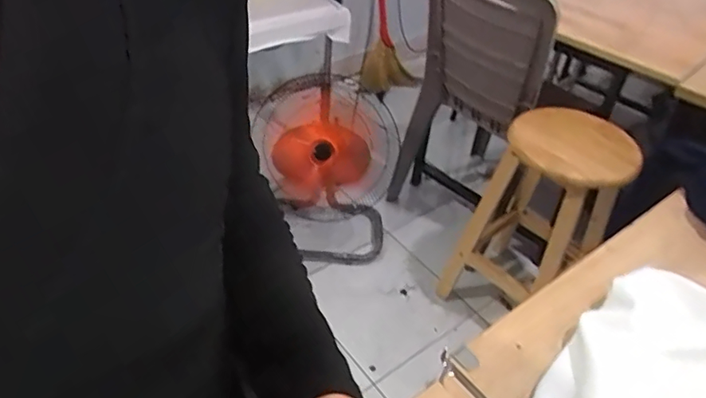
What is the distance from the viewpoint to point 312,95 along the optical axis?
6.822 feet

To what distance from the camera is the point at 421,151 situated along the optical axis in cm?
209.1

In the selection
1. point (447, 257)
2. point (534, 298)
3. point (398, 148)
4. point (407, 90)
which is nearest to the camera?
point (534, 298)

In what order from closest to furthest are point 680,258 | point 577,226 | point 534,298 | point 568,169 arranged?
point 534,298 < point 680,258 < point 568,169 < point 577,226

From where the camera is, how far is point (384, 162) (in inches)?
83.14

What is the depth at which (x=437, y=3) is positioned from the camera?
1.630 m

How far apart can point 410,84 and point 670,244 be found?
2.131 meters

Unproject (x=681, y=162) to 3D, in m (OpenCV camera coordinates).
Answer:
(0.540, -0.061, 0.893)

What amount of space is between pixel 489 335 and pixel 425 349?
41.70 inches

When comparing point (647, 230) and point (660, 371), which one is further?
point (647, 230)

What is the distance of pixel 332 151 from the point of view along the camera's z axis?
1.602 meters

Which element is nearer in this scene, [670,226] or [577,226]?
[670,226]

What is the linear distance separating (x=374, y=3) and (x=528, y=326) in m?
2.412

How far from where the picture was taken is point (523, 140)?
1312 mm

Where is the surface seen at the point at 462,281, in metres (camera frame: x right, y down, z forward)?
(0.376, 0.282, 1.848)

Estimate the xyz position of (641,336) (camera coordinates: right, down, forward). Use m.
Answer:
(0.307, 0.147, 0.582)

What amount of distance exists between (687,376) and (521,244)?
1.416m

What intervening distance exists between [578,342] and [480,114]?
45.88 inches

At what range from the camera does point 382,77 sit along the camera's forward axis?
2914 mm

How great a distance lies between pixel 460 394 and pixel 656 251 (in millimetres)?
397

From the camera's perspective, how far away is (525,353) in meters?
0.599

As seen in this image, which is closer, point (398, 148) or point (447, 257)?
point (447, 257)

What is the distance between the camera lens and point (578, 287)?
2.234 ft
